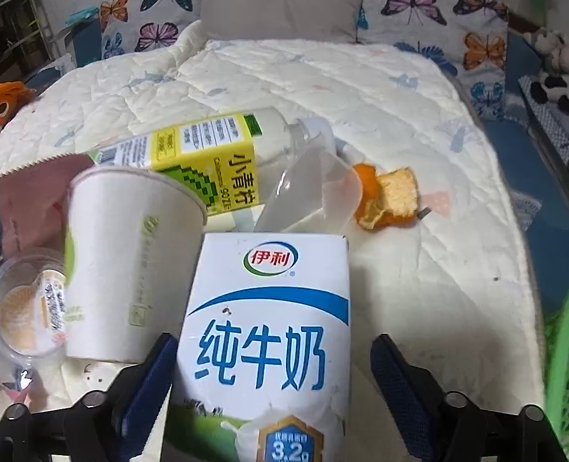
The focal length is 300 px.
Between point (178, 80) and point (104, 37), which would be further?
point (104, 37)

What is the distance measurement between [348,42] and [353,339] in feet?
3.37

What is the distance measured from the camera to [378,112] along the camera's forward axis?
0.888ft

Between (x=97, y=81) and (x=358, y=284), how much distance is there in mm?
523

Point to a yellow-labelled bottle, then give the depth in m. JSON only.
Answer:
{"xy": [213, 158], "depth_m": 0.158}

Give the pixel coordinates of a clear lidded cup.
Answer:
(22,312)

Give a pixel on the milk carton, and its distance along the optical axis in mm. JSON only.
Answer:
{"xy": [267, 358], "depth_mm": 96}

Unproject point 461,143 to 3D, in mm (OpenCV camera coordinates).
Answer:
(168, -86, 243)

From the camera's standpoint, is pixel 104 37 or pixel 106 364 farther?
pixel 104 37

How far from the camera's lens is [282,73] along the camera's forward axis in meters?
0.33

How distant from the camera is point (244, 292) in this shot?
11.2 centimetres

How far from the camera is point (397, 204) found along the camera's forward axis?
6.93 inches

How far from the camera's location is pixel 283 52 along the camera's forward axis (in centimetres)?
38.6

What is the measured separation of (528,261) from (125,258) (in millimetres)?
250

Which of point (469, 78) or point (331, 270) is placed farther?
point (469, 78)

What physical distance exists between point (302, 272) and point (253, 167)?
0.08m

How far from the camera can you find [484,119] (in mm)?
872

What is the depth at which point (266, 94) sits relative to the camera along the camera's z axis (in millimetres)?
296

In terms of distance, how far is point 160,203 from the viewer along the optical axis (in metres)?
0.12

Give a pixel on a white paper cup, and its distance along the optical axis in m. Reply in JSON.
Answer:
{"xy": [125, 265], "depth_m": 0.106}

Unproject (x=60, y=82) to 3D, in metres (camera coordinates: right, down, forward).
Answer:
(-0.472, -0.335, 0.458)
